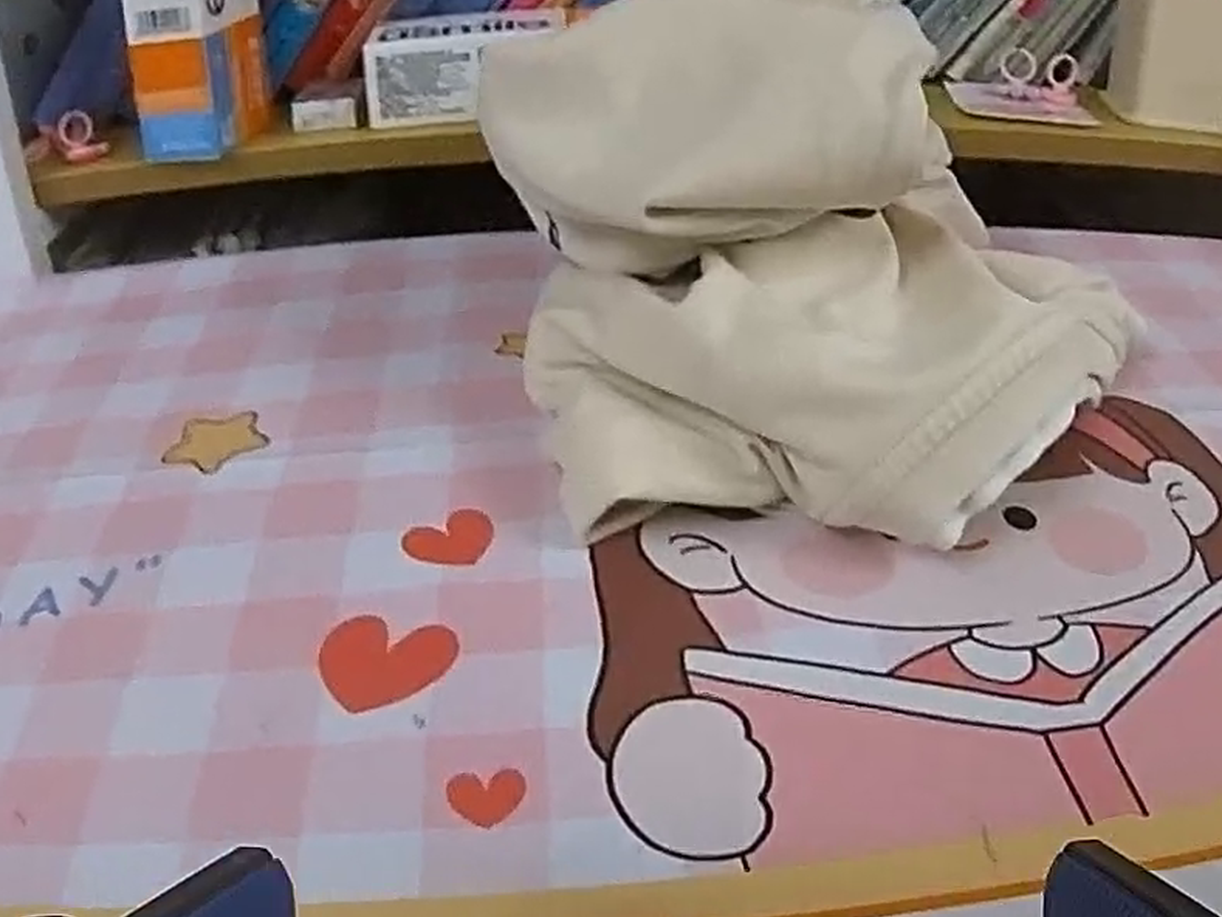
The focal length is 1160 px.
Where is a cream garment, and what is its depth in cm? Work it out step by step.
Position in the image: (776, 284)
Endpoints: (546, 430), (941, 132)
Apparent size = sqrt((941 - 546)**2 + (430 - 132)**2) = 495 px
Actual size ~ 12.9 cm
Distance = focal length * actual size / apparent size = 1160 * 12.9 / 495 = 30.2 cm
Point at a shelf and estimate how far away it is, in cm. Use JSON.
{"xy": [299, 168], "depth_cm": 46.7}
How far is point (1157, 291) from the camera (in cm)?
42.9
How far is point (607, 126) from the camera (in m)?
0.293
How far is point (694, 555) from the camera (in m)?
0.295
